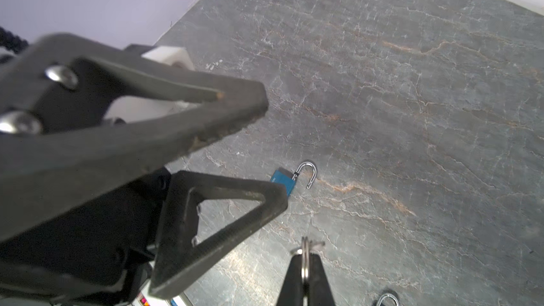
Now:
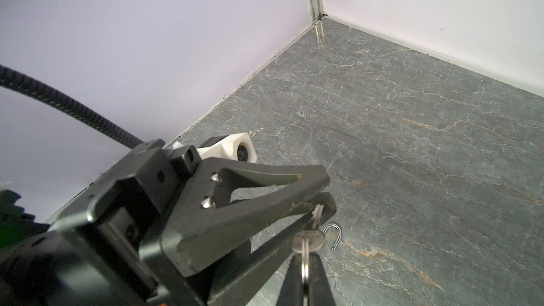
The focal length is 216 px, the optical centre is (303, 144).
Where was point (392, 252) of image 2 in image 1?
[368, 185]
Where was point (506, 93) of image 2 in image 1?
[496, 8]
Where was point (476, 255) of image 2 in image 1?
[450, 180]
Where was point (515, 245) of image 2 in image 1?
[487, 169]
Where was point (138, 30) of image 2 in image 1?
out of view
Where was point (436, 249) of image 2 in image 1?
[412, 178]
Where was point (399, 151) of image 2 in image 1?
[378, 80]
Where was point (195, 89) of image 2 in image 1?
[128, 12]
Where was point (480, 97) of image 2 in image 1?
[469, 14]
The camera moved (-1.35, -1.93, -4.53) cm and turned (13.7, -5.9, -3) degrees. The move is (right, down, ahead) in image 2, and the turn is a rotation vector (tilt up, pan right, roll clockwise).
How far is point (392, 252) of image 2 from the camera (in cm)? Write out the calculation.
In image 1: (368, 185)
Lens distortion: small, but non-square pixels can throw off triangulation
Estimated depth ~ 34.0 cm
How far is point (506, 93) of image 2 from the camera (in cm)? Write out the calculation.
In image 1: (496, 8)
Lens distortion: small, but non-square pixels can throw off triangulation
Estimated depth ~ 44.0 cm
